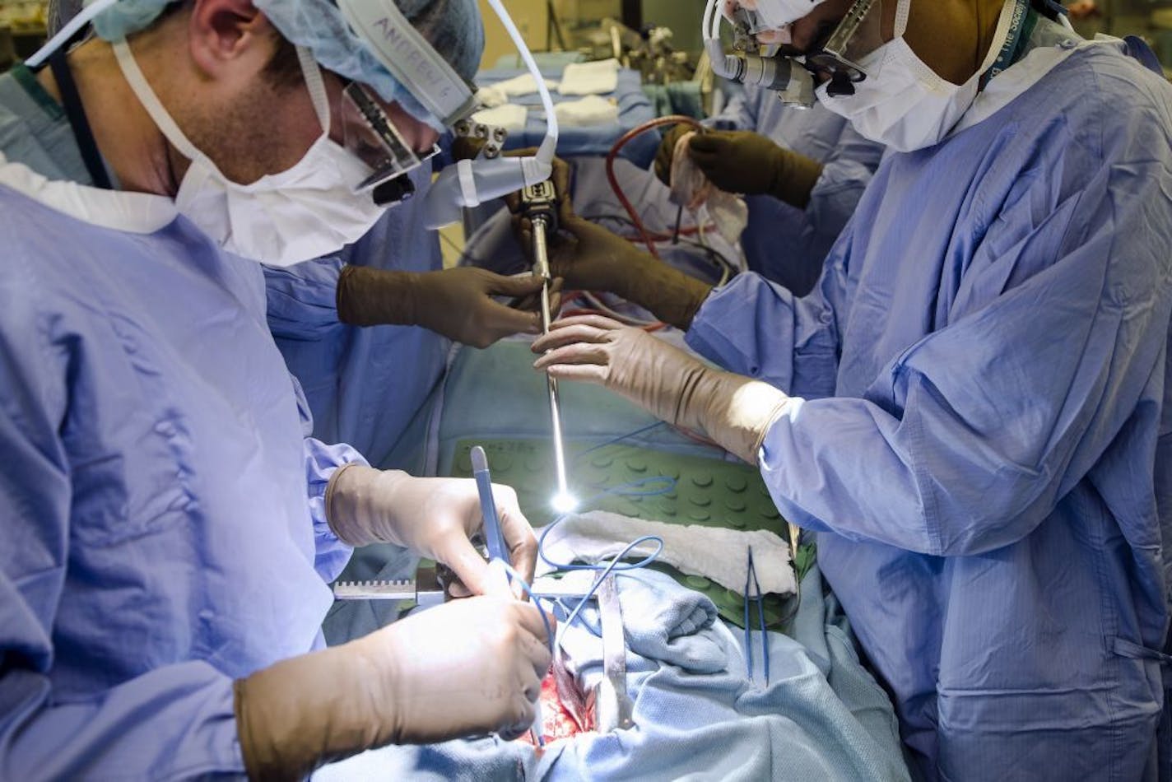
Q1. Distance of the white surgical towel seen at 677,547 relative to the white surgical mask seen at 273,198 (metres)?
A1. ~0.492 metres

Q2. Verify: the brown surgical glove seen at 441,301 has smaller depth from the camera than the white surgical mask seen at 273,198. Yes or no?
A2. no

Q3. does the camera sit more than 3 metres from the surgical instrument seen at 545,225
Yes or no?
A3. no

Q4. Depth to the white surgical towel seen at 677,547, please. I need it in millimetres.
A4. ~1092 millimetres

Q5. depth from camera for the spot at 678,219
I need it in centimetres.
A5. ~166.4 centimetres

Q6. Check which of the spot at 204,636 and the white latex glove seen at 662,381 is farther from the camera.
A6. the white latex glove seen at 662,381

